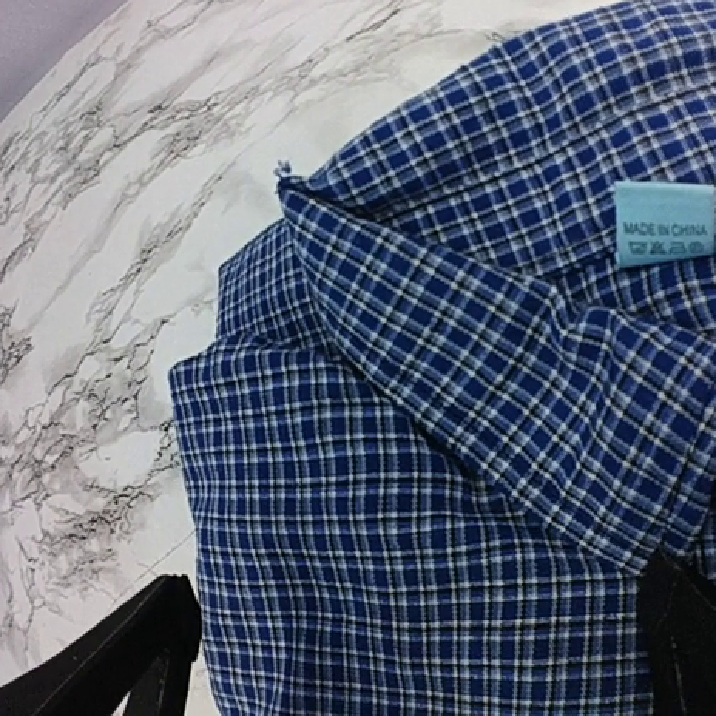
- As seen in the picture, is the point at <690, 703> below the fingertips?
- Yep
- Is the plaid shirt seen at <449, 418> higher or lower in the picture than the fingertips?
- Higher
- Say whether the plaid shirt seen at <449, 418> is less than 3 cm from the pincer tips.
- Nope
